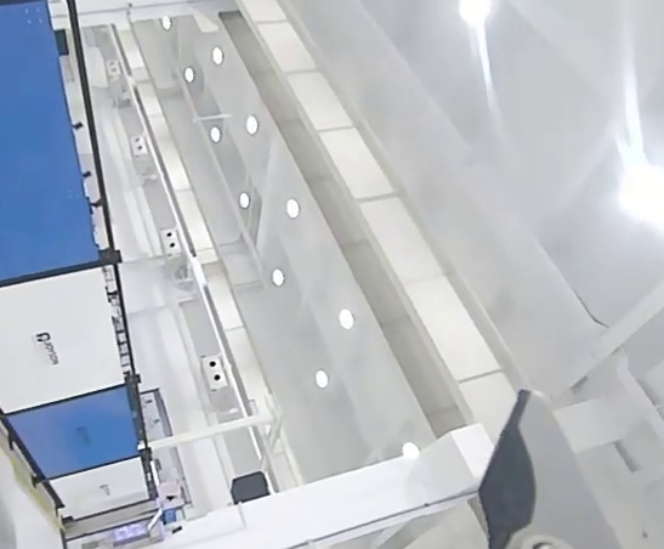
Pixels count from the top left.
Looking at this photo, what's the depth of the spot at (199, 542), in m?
Along the camera's viewing axis, the spot at (199, 542) is 5.70 metres out.

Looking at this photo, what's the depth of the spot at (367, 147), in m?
Along the camera's viewing axis, the spot at (367, 147) is 7.50 metres out.

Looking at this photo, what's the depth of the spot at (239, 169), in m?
Along the camera's viewing axis, the spot at (239, 169) is 8.74 metres out.

